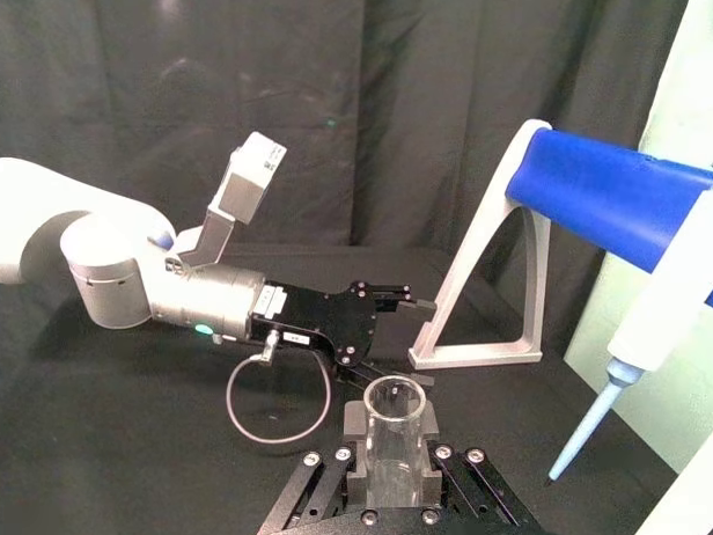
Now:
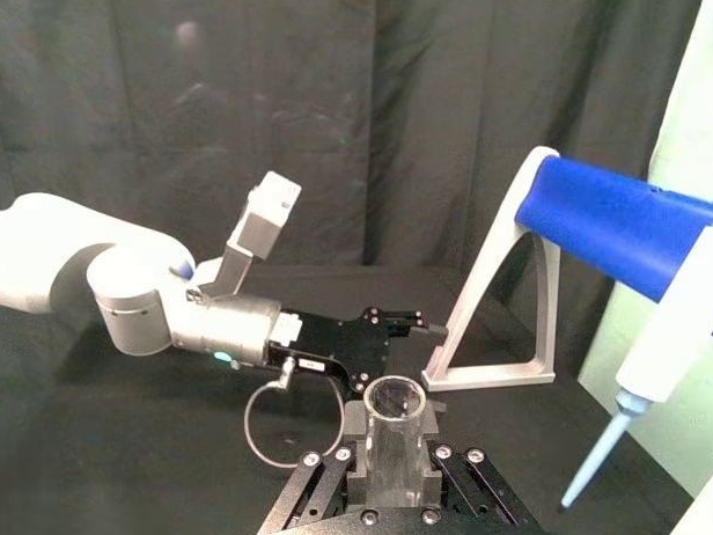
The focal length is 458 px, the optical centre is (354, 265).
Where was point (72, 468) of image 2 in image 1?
[46, 444]
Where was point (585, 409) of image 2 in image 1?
[571, 388]
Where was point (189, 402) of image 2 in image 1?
[170, 379]
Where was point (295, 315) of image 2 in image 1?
[280, 288]
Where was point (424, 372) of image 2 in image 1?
[411, 349]
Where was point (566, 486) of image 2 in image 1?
[553, 461]
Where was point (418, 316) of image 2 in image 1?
[406, 291]
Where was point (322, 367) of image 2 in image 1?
[307, 341]
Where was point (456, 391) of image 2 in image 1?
[443, 370]
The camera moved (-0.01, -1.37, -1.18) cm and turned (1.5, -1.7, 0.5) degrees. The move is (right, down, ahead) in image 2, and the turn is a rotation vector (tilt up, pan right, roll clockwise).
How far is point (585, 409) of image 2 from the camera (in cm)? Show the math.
Match in image 1: (571, 388)
Lens distortion: small
Without the rotation = (571, 388) rotated by (-1.5, 1.7, -0.5) degrees = (591, 401)
Shift in y = 401 − 409 = -8 px, too small to triangulate
Depth by eye ≈ 52.5 cm
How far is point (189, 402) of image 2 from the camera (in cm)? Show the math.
Match in image 1: (170, 379)
Lens distortion: small
Without the rotation = (170, 379) rotated by (-1.5, 1.7, -0.5) degrees = (185, 392)
Shift in y = 392 − 402 = -10 px
Pixels from centre = 392 − 265 = 127 px
Depth = (focal length × move down − pixels from centre × move ahead) ÷ shift = (458 × (-1.37) − 127 × (-1.18)) ÷ (-10) = (-627.46 − (-149.86)) ÷ (-10) = -477.6 ÷ (-10) = 47.8 cm
